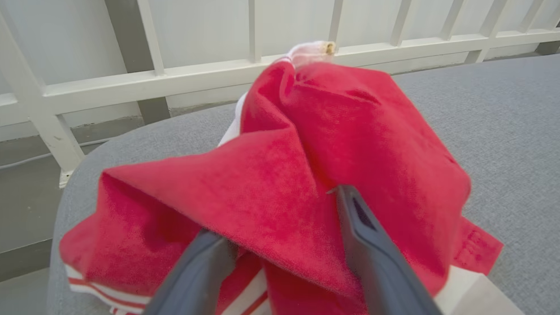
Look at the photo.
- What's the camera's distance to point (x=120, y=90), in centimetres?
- 48.6 cm
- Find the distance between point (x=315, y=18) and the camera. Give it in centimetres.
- 62.5 cm
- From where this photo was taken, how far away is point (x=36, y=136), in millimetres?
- 555 mm
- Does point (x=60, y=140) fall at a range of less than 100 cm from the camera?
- yes
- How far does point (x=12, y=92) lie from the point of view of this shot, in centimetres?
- 43.9 cm
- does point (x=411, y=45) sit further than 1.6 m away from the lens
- no
